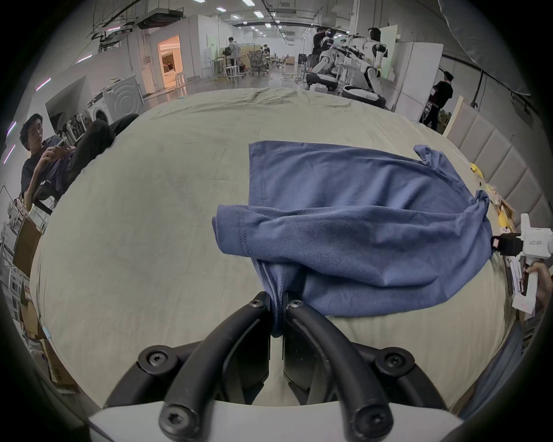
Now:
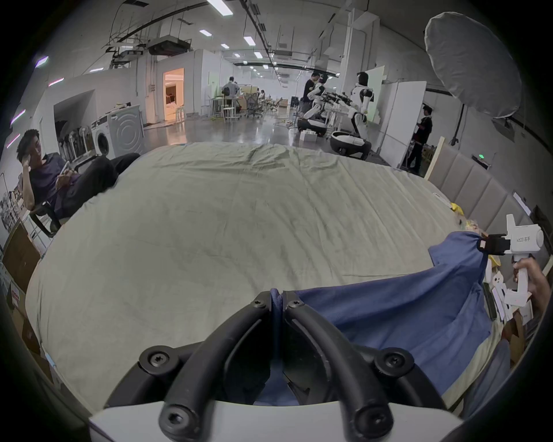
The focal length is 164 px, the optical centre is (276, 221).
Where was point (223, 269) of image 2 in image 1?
[221, 191]
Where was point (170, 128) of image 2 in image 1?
[171, 93]
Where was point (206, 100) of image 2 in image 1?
[207, 62]
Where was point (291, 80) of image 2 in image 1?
[298, 38]
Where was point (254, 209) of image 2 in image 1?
[259, 134]
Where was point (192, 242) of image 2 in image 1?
[187, 170]
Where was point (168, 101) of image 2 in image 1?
[166, 70]
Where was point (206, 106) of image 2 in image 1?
[208, 68]
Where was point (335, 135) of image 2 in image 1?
[347, 89]
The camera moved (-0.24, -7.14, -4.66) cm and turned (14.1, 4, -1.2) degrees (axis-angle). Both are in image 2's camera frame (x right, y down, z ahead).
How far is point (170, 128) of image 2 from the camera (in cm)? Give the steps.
Match in image 1: (171, 93)
Lens distortion: too large to triangulate
Depth by eye ~ 377.2 cm
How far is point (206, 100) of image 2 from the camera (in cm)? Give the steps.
Match in image 1: (207, 62)
Lens distortion: too large to triangulate
Depth by eye ~ 476.1 cm
